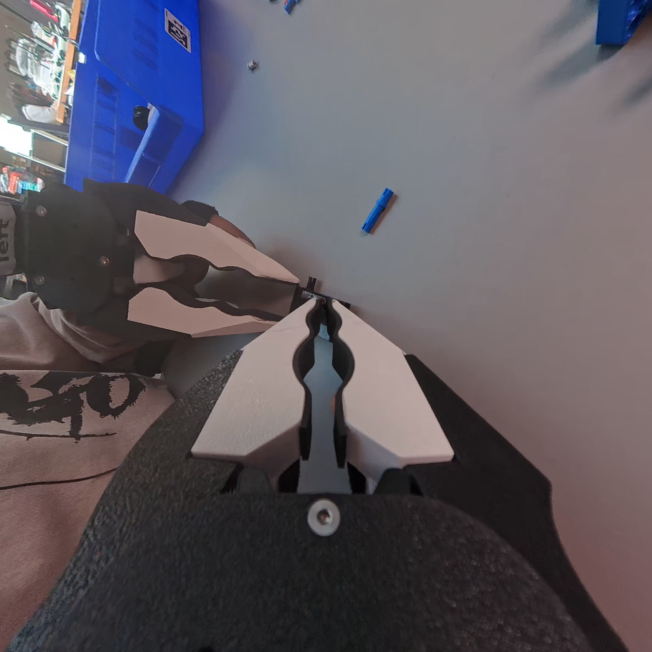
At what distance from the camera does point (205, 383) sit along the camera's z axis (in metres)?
0.083

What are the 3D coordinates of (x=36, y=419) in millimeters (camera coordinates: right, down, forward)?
(-263, 85, 249)

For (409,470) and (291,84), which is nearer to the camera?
(409,470)

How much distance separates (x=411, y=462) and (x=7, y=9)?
700.3 centimetres

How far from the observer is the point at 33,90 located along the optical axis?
129.38 inches

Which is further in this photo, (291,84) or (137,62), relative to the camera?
(137,62)

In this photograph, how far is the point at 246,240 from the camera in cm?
20.1

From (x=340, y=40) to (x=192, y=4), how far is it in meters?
0.353

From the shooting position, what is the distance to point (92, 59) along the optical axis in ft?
1.442

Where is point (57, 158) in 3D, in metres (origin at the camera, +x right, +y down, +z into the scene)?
(-3.782, -2.361, 3.854)

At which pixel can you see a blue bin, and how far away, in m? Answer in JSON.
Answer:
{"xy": [141, 88], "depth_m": 0.267}

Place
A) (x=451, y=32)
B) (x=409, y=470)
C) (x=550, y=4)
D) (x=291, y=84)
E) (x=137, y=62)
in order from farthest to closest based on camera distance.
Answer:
1. (x=137, y=62)
2. (x=291, y=84)
3. (x=451, y=32)
4. (x=550, y=4)
5. (x=409, y=470)

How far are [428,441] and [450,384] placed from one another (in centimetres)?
5.9

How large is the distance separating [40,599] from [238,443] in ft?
0.709

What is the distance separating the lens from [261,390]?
0.263ft

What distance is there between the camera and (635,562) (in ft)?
0.261

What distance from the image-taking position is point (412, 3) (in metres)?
0.148

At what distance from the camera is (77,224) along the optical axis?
15.8cm
